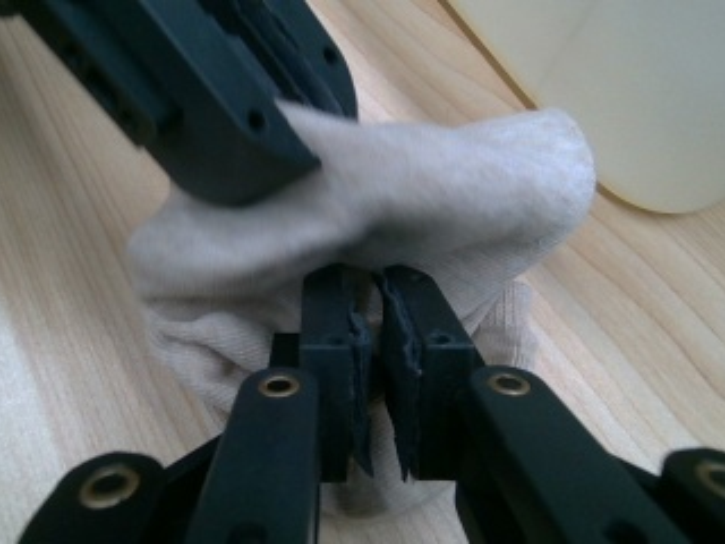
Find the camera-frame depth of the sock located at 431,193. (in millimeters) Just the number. 74
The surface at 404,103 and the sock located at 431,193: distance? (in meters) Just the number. 0.097
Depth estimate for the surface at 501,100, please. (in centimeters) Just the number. 17.1
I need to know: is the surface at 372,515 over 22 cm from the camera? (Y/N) N
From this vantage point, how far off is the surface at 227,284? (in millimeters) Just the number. 75
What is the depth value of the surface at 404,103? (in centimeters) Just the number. 16.1
